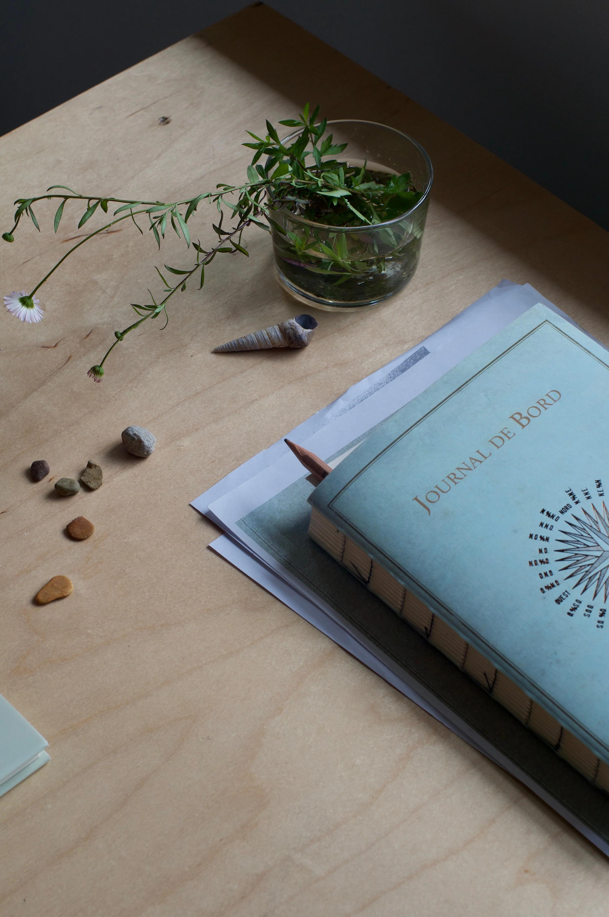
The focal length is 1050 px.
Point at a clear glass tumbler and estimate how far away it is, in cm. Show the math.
Location: (364, 247)
Edge pixels: (316, 305), (404, 135)
Span in pixels = √((404 − 316)² + (305 − 135)²) = 191 px
True span ≈ 10.0 cm
Depth = focal length × true span ÷ span in pixels = 1050 × 10.0 ÷ 191 = 55.0 cm
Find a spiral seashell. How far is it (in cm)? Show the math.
Location: (274, 336)
Edge pixels: (212, 351), (316, 326)
Span in pixels = √((316 − 212)² + (351 − 326)²) = 107 px
True span ≈ 5.6 cm
Depth = focal length × true span ÷ span in pixels = 1050 × 5.6 ÷ 107 = 55.0 cm
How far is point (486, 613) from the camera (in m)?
0.439
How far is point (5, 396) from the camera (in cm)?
53.7
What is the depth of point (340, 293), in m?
0.554
